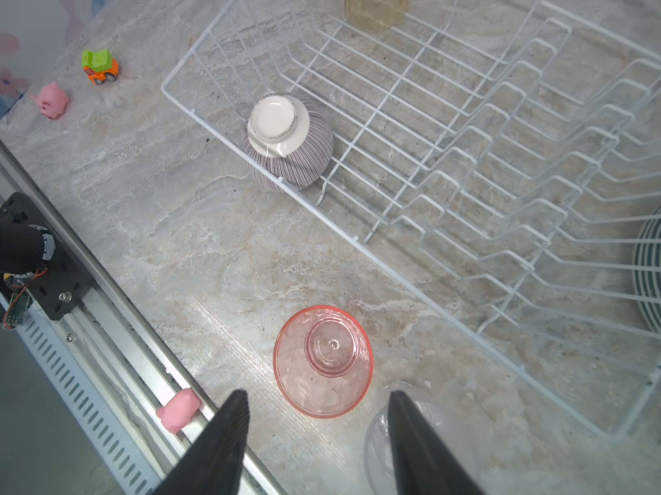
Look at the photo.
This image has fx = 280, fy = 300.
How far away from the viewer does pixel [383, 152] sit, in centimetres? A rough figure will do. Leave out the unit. 35
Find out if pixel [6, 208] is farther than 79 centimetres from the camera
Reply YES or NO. NO
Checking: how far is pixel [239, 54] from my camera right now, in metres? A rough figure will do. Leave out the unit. 0.41
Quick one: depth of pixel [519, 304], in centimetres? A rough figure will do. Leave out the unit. 31
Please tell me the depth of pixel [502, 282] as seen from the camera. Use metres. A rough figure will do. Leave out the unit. 0.31
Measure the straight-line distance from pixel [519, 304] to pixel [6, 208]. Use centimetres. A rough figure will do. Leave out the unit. 69
